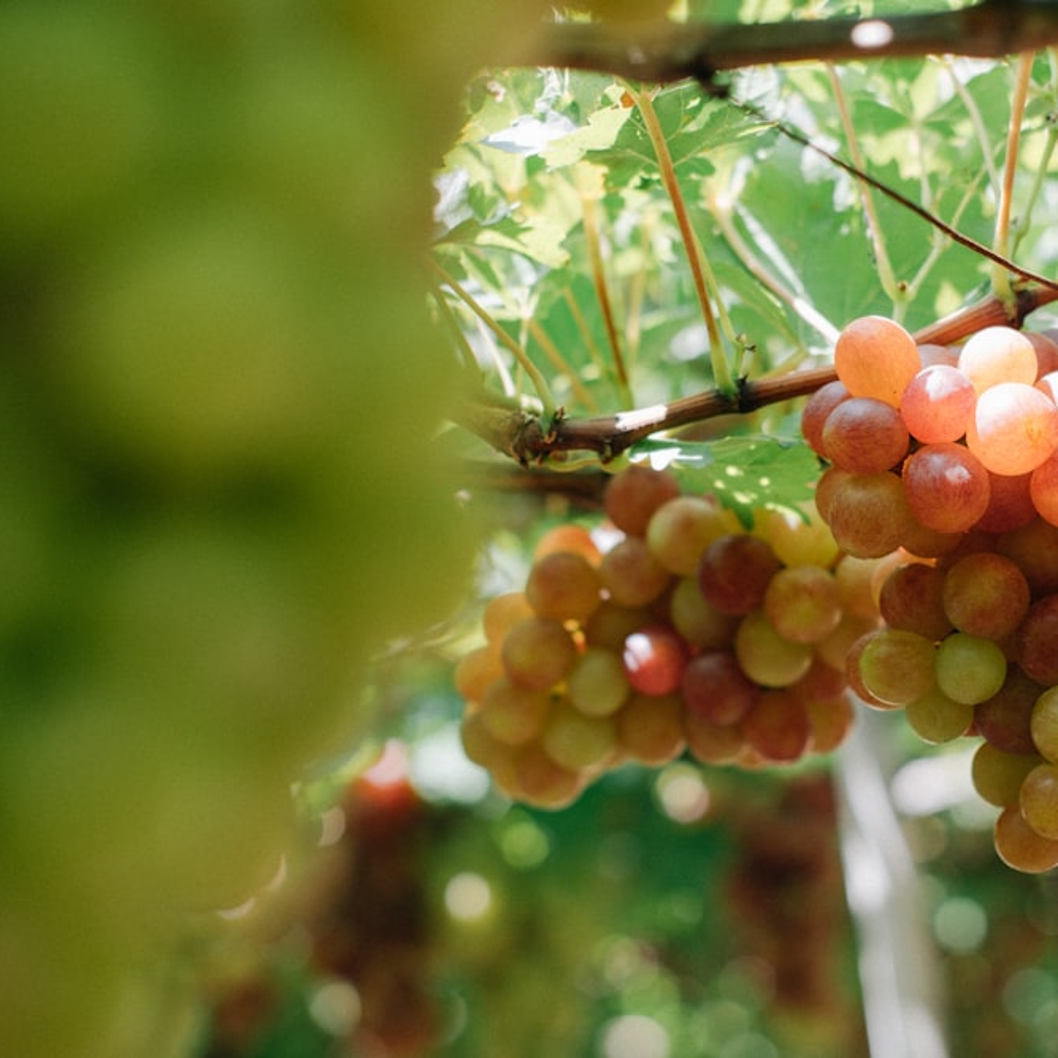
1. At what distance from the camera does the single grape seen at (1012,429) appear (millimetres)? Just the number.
409
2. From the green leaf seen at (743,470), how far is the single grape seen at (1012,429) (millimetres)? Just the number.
109
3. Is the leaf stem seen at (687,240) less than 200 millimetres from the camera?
no
